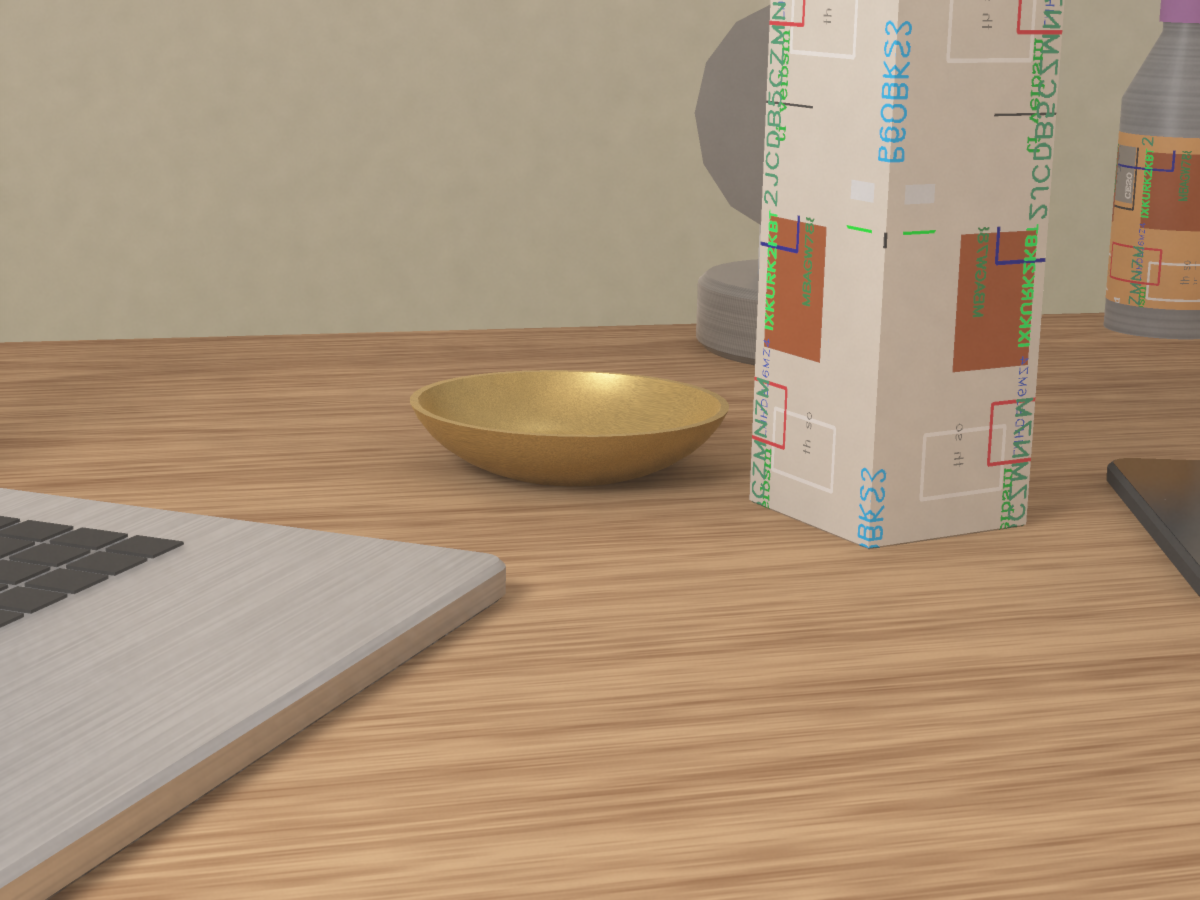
Compare the depth of pixel (701, 195) and the bowl near (569, 414); which is closer to the camera?
bowl near (569, 414)
Estimate how far from the lens pixel (483, 508) is. Measure in millimeters.
707
Camera-to-pixel (1054, 188) range? Measure in millimeters.
4150
Pixel (53, 679) and pixel (840, 302): which of them is farther from the lens?
pixel (840, 302)
Can you tell me whether pixel (624, 221) or pixel (1028, 269) is closer to the camera?
pixel (1028, 269)
How far do you reckon the bowl near (569, 414) is from pixel (1054, 188)? Measure in millimeters.
3503
